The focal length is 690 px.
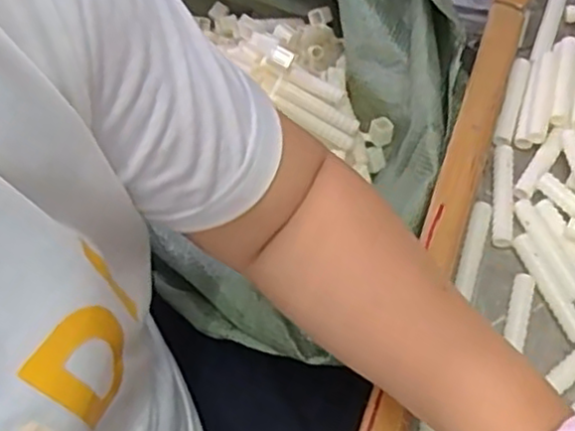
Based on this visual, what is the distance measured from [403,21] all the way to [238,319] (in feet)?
1.135

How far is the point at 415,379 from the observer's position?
1.041ft

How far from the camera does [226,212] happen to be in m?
0.343

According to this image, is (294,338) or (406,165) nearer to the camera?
(294,338)

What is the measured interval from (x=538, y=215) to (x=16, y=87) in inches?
14.51

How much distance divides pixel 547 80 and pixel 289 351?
0.290 m

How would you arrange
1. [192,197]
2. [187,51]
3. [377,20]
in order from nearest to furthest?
[187,51] < [192,197] < [377,20]

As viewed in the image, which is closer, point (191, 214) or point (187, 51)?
point (187, 51)

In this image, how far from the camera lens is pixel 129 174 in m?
0.299

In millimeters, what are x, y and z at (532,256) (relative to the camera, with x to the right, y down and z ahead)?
(167, 28, 464)

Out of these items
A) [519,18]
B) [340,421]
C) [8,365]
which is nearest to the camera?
[8,365]

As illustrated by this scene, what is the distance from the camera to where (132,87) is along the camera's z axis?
0.271 metres

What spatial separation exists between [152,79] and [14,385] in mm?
125

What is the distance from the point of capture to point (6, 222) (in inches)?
9.36

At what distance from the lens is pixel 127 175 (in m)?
0.298

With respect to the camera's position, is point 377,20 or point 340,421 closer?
point 340,421

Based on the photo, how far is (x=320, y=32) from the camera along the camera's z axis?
80.0cm

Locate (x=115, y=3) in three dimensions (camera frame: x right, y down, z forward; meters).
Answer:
(-0.063, -0.077, 0.257)

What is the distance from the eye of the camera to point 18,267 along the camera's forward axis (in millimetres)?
246

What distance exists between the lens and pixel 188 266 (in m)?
0.510

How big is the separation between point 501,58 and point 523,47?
4.3 cm

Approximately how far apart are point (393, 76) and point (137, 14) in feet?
1.386

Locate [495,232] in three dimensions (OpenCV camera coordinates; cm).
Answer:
(14.6, 1.2, 48.0)
